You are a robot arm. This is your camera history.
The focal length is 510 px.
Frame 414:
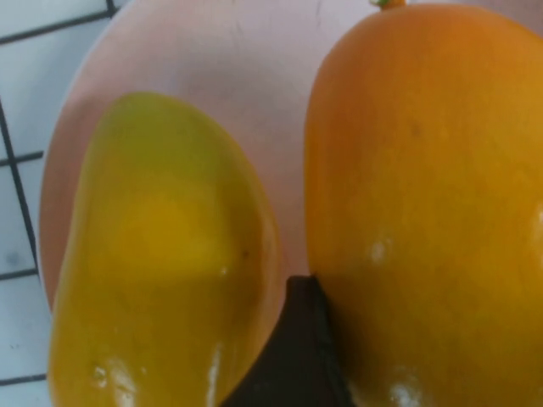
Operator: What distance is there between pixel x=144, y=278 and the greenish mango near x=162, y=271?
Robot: They're about 0.5 centimeters apart.
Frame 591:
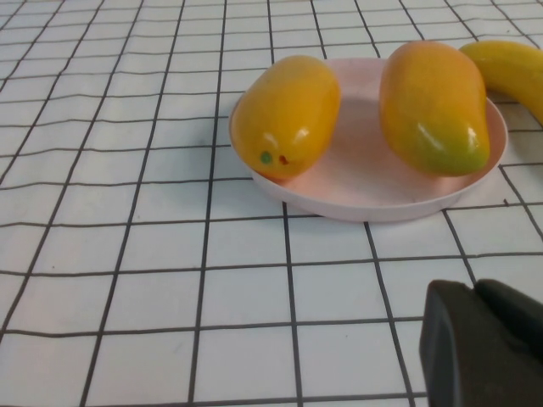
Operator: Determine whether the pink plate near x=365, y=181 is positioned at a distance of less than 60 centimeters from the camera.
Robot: yes
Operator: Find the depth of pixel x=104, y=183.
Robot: It's roughly 34.7 centimeters from the lens.
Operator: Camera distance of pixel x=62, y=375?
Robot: That's 24.2 centimeters.
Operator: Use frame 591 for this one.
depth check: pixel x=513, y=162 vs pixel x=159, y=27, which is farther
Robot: Pixel x=159, y=27 is the farther one.
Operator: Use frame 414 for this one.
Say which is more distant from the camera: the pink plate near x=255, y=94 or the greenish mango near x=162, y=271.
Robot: The pink plate, by depth.
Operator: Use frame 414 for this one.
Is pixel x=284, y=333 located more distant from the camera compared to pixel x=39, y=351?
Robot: no
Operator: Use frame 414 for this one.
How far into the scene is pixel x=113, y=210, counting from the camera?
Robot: Its depth is about 12.7 centimeters.
